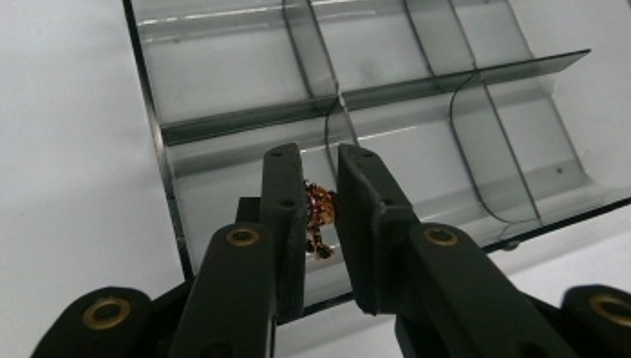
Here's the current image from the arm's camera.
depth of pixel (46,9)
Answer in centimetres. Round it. 14 cm.
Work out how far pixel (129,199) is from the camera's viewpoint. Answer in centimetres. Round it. 13 cm.
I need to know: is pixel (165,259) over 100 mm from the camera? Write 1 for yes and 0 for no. 1
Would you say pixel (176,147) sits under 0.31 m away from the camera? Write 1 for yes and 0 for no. 1
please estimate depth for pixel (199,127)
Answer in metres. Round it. 0.13 m.
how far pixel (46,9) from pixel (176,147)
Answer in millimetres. 73 mm.
